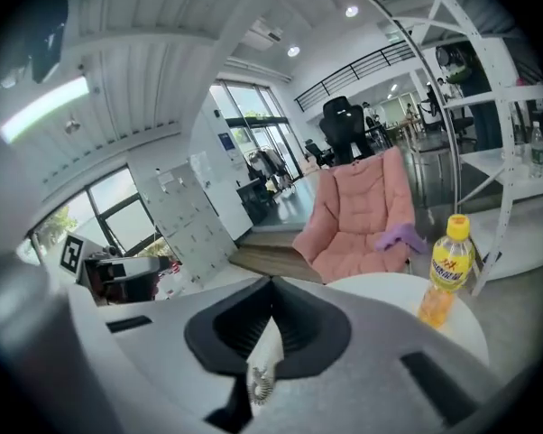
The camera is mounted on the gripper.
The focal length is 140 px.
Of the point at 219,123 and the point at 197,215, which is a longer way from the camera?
point at 219,123

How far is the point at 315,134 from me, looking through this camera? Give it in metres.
6.10

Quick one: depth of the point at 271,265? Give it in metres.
1.59

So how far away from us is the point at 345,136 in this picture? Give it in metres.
1.21

